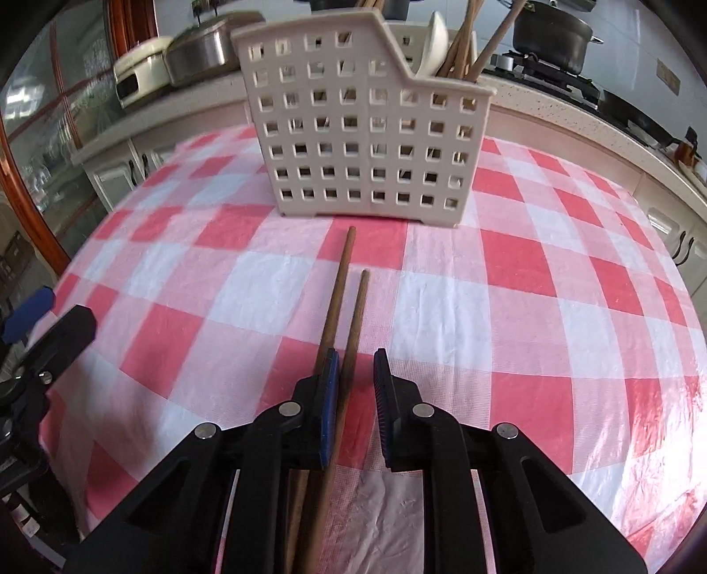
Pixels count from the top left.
### What depth does the camera see the chopsticks at (359, 312) at?
1) 0.270 meters
2) 0.152 meters
2

### How far from the chopsticks at (359, 312) is the upright perforated caddy at (366, 128)?
1) 0.109 meters
2) 0.184 meters
3) 0.524 meters
4) 0.310 meters
1

### Which of these is closer to the viewer: the surface at (232, 234) or the surface at (157, 322)?
1) the surface at (157, 322)
2) the surface at (232, 234)
1

